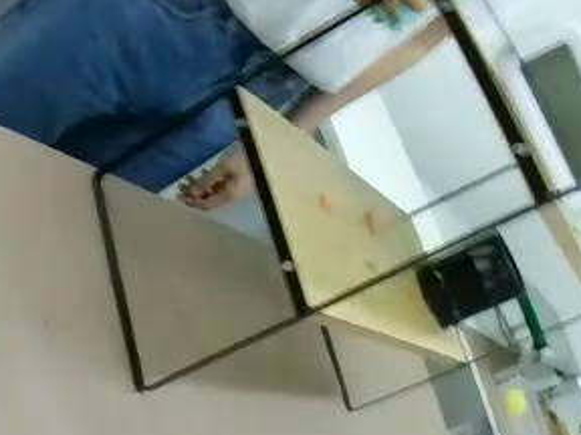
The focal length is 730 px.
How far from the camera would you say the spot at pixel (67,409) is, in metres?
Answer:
0.476
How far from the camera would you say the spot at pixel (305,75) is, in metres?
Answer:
0.872
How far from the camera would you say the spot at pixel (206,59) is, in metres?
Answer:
0.843
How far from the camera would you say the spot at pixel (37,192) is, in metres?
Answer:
0.560
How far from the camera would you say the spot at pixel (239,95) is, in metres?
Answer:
0.583
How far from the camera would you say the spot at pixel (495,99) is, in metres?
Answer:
0.472
